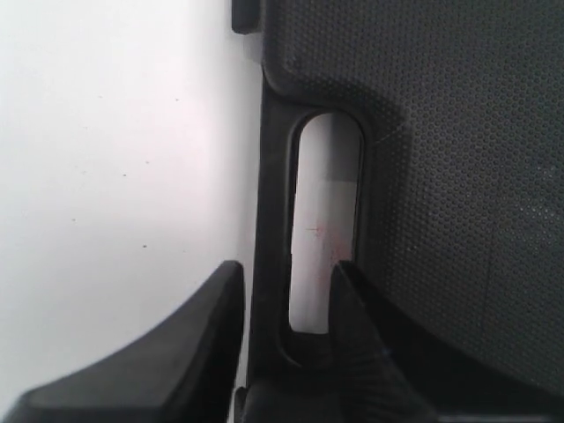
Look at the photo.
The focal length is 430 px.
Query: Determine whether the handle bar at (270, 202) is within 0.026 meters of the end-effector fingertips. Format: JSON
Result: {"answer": false}
